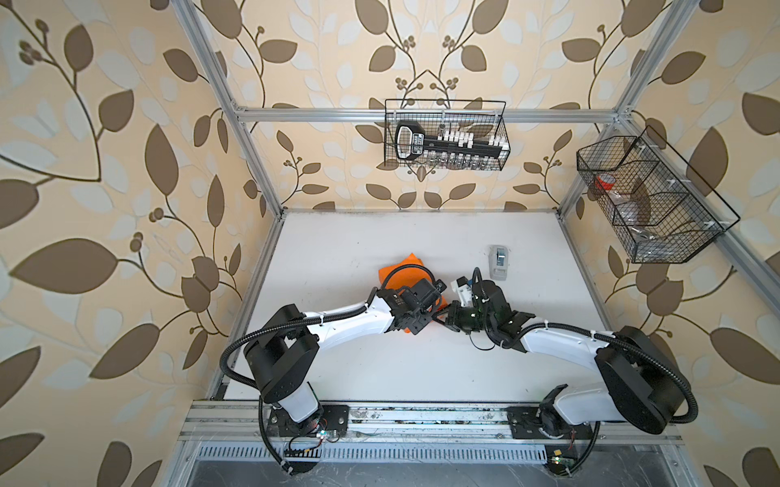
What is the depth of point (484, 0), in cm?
72.5
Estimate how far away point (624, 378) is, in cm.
43.4
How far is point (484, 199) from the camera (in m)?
1.21
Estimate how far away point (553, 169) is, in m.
1.10
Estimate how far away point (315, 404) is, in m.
0.64
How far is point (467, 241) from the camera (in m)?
1.14
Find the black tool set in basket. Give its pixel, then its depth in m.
(410, 143), 0.861 m
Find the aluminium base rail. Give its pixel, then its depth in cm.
(219, 432), 74.2 cm
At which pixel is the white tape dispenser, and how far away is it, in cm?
(498, 254), 102.3 cm
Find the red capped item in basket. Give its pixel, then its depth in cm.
(604, 180), 88.8 cm
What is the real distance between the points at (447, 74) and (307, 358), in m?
0.81
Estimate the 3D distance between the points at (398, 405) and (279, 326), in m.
0.50
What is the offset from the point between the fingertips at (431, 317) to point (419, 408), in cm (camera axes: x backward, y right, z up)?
6.7, -4.0, -22.3
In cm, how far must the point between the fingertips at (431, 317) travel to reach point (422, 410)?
23.8
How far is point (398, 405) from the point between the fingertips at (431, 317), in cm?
24.4
